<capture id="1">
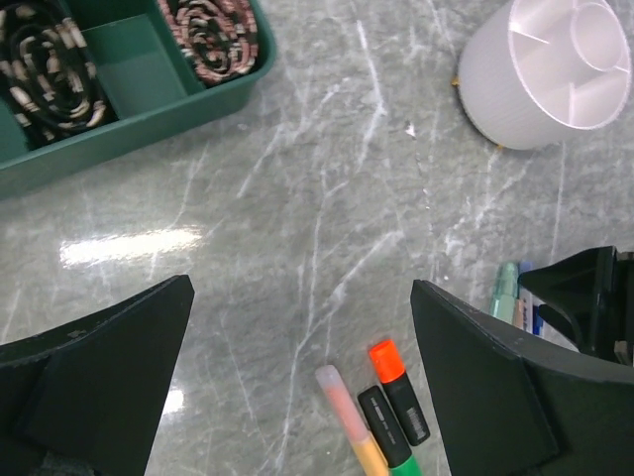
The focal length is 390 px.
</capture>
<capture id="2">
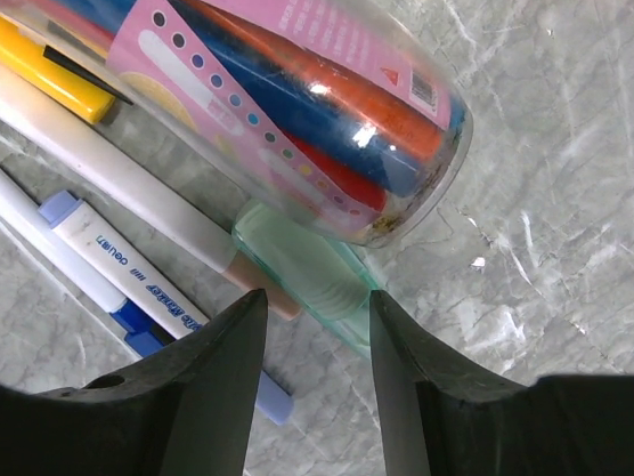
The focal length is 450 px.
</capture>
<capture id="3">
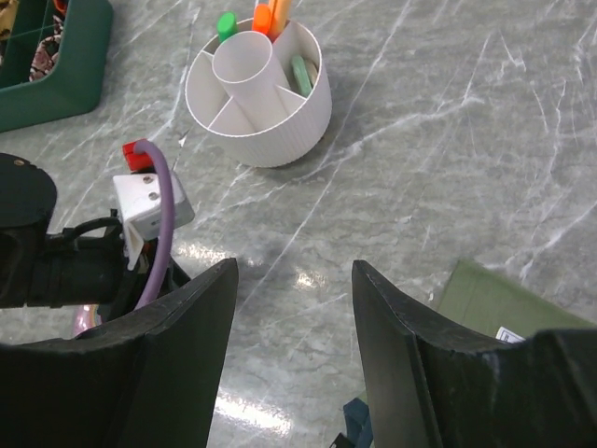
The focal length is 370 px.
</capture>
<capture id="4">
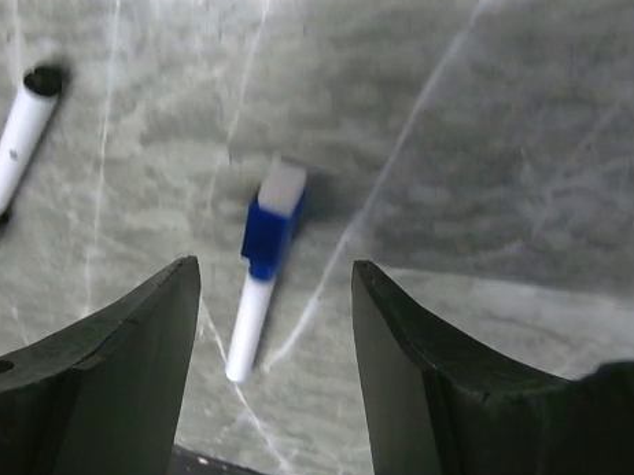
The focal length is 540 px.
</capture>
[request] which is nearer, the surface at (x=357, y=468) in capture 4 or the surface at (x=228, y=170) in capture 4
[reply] surface at (x=228, y=170) in capture 4
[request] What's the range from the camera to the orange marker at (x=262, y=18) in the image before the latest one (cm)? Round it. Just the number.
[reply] 36
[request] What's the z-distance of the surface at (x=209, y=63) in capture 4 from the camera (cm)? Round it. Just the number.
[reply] 13
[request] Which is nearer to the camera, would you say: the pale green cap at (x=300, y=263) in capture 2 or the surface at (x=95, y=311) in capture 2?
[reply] pale green cap at (x=300, y=263) in capture 2
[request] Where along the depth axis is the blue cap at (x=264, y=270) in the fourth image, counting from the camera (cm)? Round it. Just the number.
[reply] 16
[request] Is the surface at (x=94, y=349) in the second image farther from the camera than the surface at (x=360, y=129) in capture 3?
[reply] no
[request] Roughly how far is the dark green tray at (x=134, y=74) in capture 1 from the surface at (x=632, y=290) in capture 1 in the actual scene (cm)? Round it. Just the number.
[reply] 43
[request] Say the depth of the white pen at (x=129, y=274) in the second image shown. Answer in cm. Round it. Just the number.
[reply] 15
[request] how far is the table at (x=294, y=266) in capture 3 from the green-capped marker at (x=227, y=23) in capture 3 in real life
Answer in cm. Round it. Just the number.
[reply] 26
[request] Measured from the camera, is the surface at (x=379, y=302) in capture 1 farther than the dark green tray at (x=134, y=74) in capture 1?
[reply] yes
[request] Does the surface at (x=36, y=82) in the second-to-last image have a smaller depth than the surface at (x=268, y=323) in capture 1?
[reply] no
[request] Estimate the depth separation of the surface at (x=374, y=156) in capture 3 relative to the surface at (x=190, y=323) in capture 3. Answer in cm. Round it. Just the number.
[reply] 33
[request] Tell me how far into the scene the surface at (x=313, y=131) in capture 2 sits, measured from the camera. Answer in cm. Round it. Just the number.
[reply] 9
